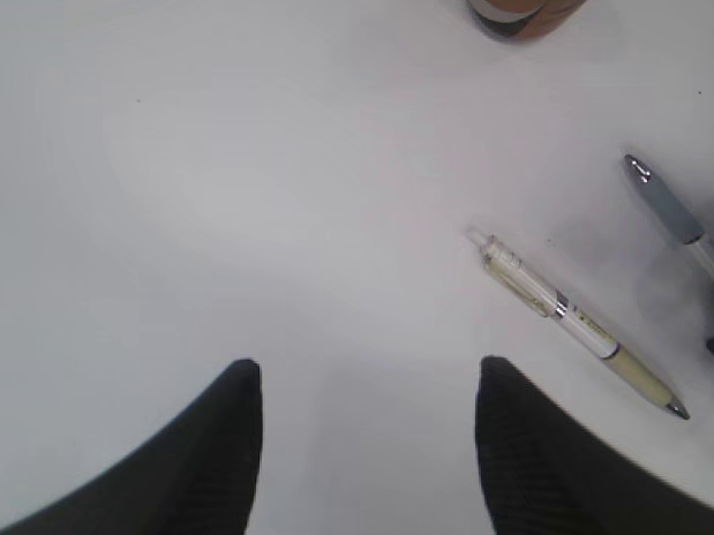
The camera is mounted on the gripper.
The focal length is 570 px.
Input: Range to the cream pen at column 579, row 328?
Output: 28.4 centimeters
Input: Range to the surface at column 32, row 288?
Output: 26.3 centimeters
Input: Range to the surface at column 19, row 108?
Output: 26.2 centimeters
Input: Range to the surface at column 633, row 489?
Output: 7.3 centimeters
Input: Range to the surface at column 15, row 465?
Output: 26.2 centimeters
